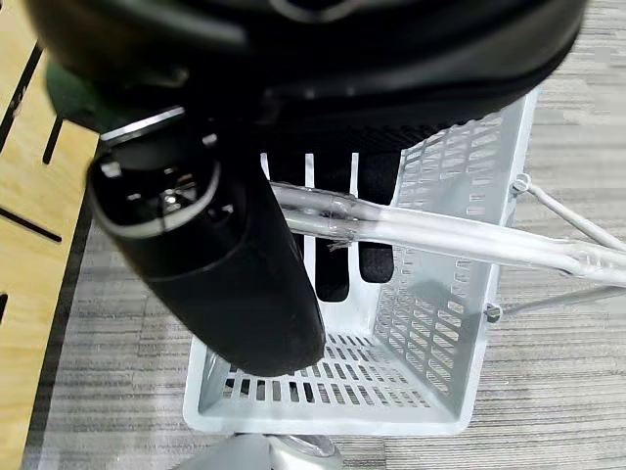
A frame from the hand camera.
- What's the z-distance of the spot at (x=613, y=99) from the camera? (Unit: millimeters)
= 844
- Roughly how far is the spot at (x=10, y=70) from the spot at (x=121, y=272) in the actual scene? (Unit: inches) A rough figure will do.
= 16
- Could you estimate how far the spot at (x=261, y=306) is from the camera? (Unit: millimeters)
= 73
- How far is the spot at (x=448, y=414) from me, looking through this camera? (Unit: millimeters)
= 272
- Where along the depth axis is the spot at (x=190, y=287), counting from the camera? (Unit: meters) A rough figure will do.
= 0.06
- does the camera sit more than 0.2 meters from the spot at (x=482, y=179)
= Yep
